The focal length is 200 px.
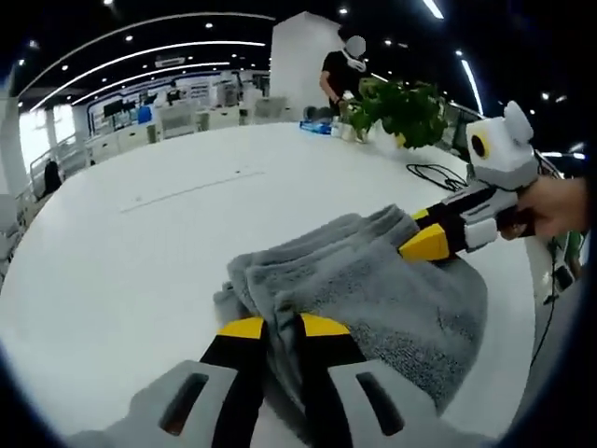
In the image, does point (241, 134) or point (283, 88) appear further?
point (283, 88)

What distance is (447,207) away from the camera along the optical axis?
16.2 cm

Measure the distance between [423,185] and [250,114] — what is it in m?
2.591

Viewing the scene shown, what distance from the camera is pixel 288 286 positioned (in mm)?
133

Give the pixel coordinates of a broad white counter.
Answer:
(140, 243)

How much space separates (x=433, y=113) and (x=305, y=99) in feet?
8.681

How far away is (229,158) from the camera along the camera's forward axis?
17.80 inches

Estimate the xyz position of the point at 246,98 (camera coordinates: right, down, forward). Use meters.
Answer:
(-0.717, -2.081, 2.671)

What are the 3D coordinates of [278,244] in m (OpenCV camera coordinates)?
(-0.014, 0.019, 0.216)

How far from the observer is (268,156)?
18.29 inches

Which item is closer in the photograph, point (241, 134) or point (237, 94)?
point (241, 134)

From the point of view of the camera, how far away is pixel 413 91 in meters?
0.404

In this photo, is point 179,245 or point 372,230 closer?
point 372,230

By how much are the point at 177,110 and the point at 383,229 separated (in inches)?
104.65

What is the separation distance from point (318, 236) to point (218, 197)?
0.187 metres

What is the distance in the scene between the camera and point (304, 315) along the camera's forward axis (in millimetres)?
104

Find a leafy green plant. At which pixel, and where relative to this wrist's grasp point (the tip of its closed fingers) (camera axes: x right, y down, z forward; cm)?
(401, 110), offset (33.6, -40.0, 32.6)

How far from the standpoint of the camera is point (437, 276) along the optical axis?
132 millimetres

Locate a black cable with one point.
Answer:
(438, 175)

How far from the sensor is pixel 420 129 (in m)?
0.448

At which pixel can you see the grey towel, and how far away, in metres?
(373, 289), 0.129 metres
